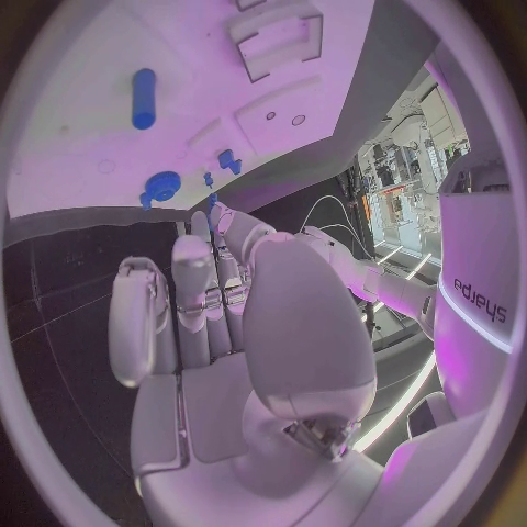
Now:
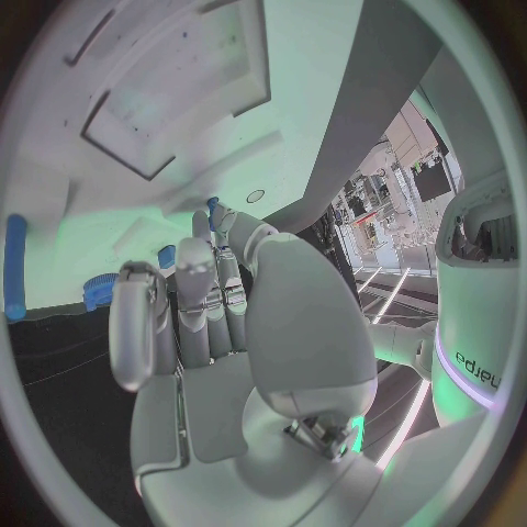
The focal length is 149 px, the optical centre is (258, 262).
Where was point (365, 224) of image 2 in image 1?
[391, 196]
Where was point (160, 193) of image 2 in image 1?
[242, 98]
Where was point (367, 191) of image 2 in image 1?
[398, 163]
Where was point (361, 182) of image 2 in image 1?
[393, 152]
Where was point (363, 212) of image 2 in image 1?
[392, 183]
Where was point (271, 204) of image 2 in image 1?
[309, 133]
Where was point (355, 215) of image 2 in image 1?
[382, 185]
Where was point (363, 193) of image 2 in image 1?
[394, 165]
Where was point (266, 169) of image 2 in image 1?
[309, 100]
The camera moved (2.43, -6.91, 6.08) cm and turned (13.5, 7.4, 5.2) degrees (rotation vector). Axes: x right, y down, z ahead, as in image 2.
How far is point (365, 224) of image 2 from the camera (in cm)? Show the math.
Match in image 1: (391, 196)
Lens distortion: too large to triangulate
Depth by eye ≈ 291.4 cm
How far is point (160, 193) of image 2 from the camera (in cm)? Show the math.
Match in image 1: (242, 98)
Lens distortion: too large to triangulate
Depth by eye ≈ 9.1 cm
